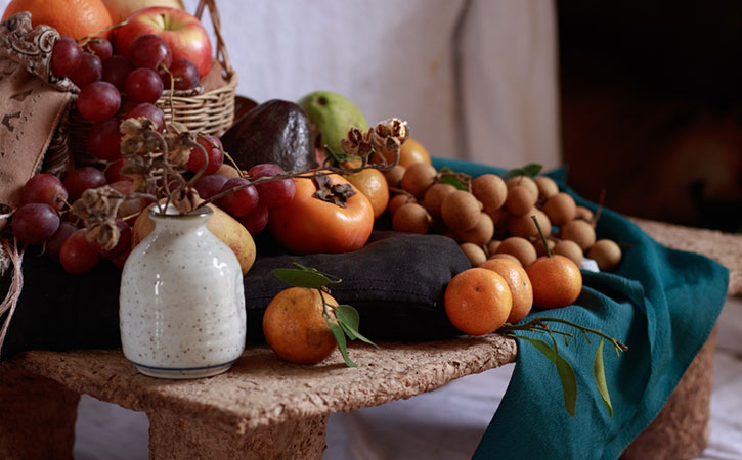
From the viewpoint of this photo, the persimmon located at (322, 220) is 81 cm away.
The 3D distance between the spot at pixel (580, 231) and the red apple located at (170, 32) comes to 38 cm.
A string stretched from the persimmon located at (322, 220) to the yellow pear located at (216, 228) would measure 10 cm.
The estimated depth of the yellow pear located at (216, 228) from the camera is 73 cm.
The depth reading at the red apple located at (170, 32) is 88 cm.
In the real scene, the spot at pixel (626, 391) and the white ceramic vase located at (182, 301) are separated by 39 cm, point to point.
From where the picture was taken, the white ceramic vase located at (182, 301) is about 66 cm away.
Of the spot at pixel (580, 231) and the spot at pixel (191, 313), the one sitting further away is the spot at pixel (580, 231).
